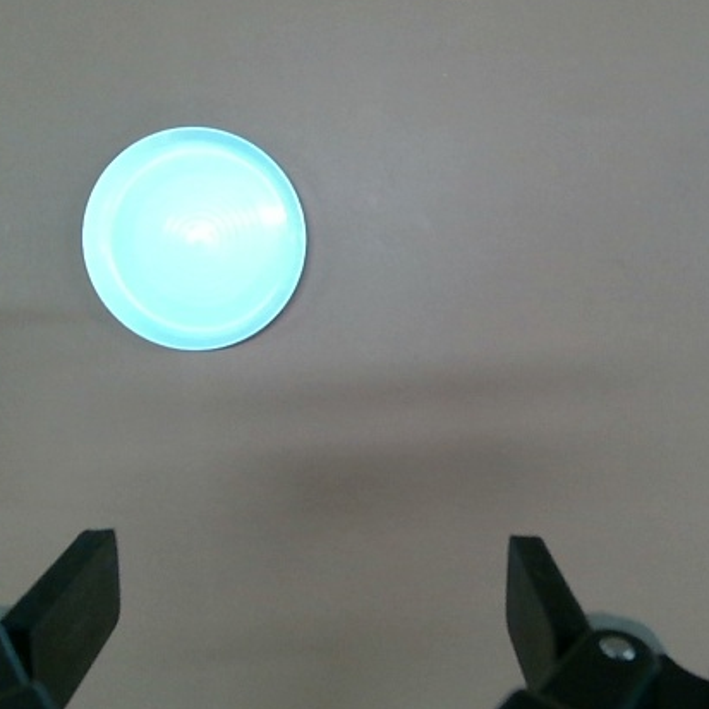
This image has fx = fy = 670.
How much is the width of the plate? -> 18.5 centimeters or so.
